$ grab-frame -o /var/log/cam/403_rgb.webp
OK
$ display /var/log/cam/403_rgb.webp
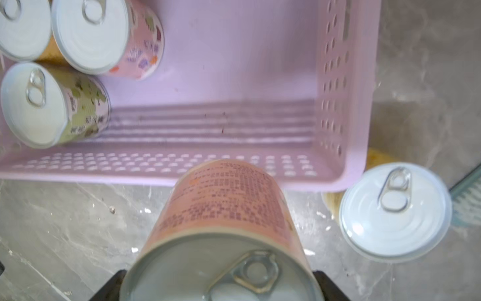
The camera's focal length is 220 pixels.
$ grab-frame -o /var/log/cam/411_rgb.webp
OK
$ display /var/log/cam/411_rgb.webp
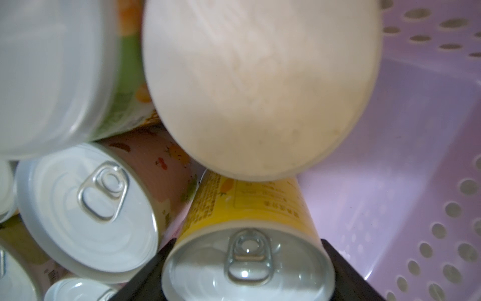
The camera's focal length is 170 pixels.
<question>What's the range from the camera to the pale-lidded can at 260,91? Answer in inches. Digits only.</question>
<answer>1.9</answer>
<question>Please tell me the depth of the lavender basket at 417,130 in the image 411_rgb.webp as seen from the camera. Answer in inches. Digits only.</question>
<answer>4.4</answer>
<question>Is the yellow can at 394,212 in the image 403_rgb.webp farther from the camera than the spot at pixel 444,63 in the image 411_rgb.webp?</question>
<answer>yes</answer>
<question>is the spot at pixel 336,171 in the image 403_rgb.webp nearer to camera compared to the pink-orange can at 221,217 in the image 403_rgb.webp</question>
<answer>no</answer>
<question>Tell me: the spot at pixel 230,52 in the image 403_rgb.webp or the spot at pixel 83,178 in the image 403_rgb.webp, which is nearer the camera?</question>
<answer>spot at pixel 83,178 in the image 403_rgb.webp</answer>
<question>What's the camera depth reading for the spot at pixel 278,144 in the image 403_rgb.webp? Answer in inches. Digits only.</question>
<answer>9.5</answer>
